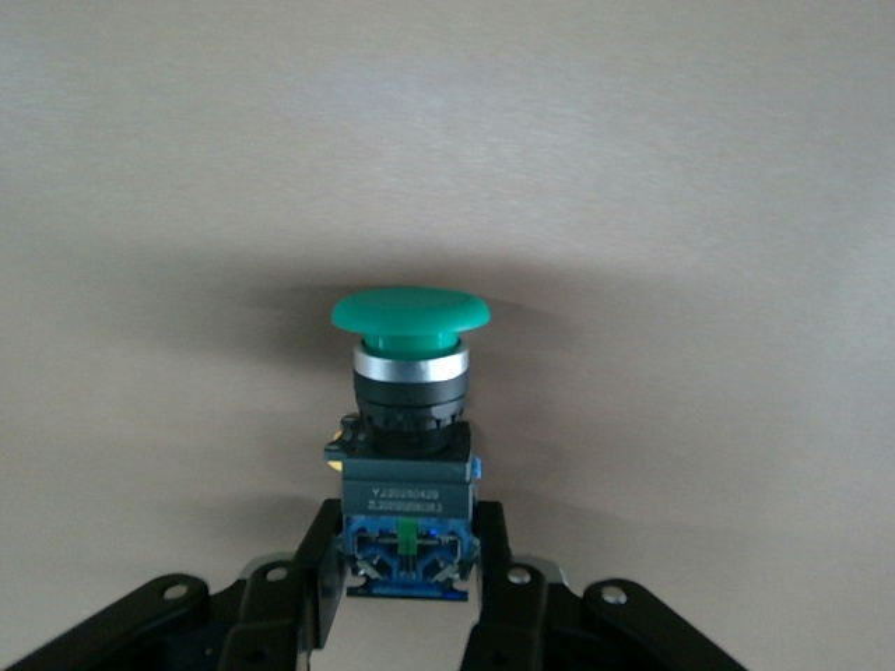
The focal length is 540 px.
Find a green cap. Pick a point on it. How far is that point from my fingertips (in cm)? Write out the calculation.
Where the fingertips would meet: at (415, 534), depth ≈ 16.4 cm
Green cap: at (406, 322), depth ≈ 12.8 cm
Ahead = object depth − fingertip depth = 12.8 − 16.4 = -3.6 cm
Right of the fingertips ≈ 0.0 cm
Down from the fingertips ≈ -6.3 cm
Straight-line distance = √(ahead² + right² + down²) = √((-3.6)² + 0.0² + (-6.3)²) = 7.3 cm
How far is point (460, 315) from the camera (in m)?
0.13
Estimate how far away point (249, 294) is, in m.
0.15
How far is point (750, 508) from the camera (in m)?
0.16
